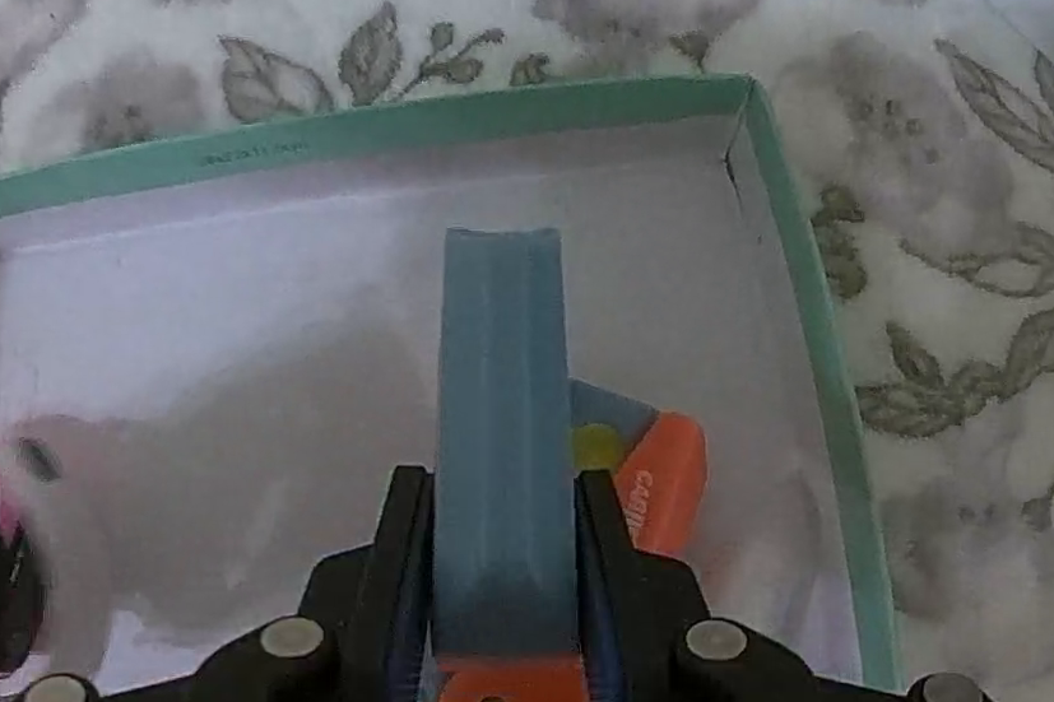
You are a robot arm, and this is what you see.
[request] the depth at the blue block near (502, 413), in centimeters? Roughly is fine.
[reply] 10
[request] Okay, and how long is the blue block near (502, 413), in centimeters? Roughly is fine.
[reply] 6
